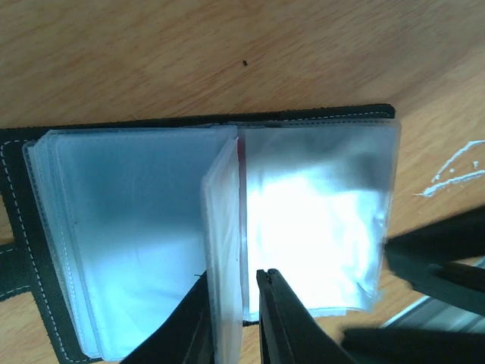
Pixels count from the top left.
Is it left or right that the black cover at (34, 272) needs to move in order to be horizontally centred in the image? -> Right
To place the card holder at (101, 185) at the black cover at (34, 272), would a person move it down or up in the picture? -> Down
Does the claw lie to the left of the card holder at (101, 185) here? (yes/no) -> No
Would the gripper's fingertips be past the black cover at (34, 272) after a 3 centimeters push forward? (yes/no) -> Yes
